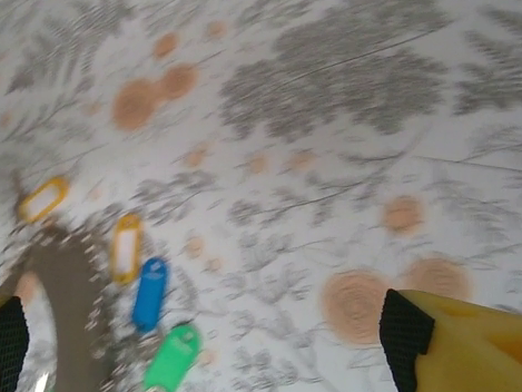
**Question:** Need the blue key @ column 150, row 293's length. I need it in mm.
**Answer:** Approximately 49 mm

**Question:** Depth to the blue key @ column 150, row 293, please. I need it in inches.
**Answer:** Approximately 11.4 in

